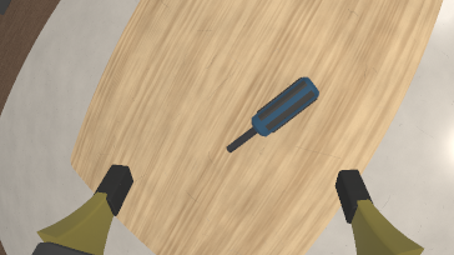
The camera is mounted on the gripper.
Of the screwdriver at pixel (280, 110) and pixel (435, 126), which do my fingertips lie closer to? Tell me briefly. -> Pretty sure it's the screwdriver at pixel (280, 110).
